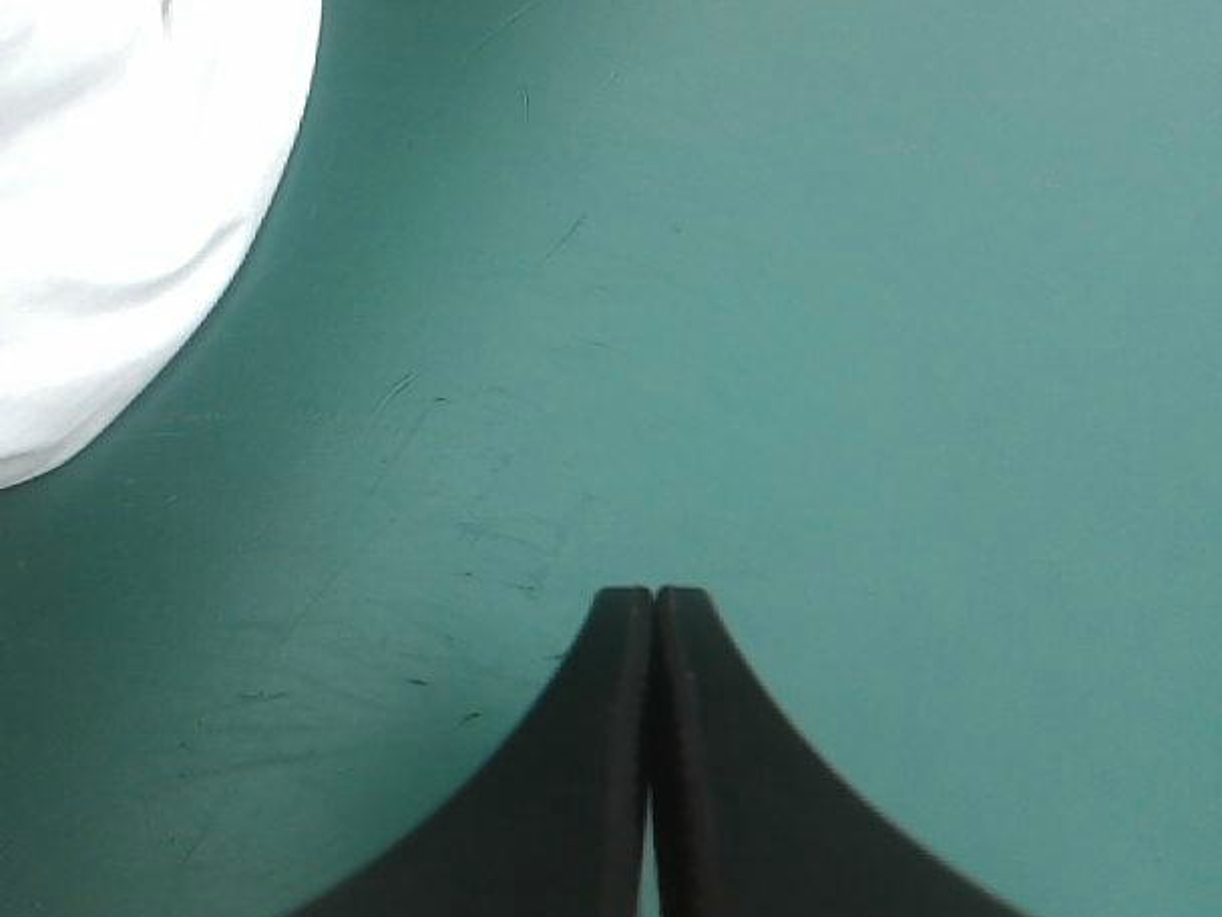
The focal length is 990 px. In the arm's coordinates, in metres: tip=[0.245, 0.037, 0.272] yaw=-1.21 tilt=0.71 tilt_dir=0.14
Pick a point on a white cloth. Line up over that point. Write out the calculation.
White cloth: at (153, 77)
Spot straight below the gripper: (520, 700)
Error right in the image ≈ -0.131 m
Error up in the image ≈ 0.192 m
Image right, in the arm's axes = (cos(yaw), sin(yaw)) = (cos(-1.21), sin(-1.21)) = (0.353, -0.936)
Image up, in the arm's axes = (-sin(yaw), cos(yaw)) = (0.936, 0.353)
Move = error right × image right + error up × image up = -0.131 × (0.353, -0.936) + 0.192 × (0.936, 0.353) = (0.133, 0.190) m
Target = tip + move = (0.245, 0.037) + (0.133, 0.190) = (0.378, 0.227) m
Length of the move = √(0.133² + 0.190²) = 0.232 m
Lined up to begin with (within 0.02 m)? 0.232 ≥ 0.02, so no
